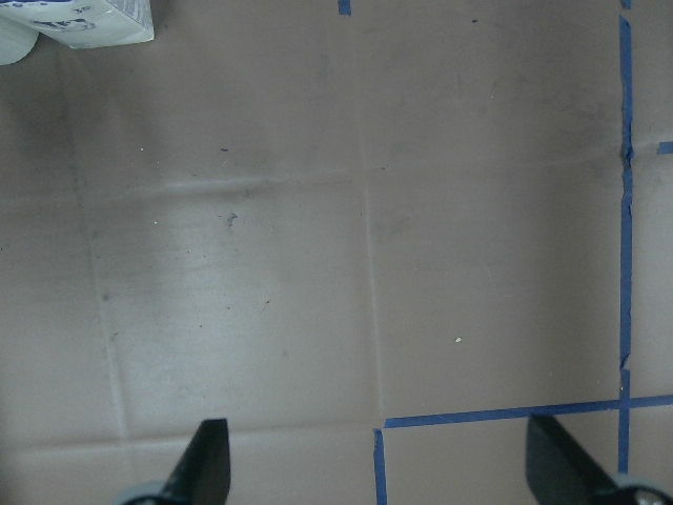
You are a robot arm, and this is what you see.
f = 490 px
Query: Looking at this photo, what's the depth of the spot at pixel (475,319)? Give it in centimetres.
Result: 45 cm.
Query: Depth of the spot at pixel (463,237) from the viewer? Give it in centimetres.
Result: 44 cm.
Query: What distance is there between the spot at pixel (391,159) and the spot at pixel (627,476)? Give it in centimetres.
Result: 39 cm.
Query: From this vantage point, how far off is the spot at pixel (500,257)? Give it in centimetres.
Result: 44 cm.
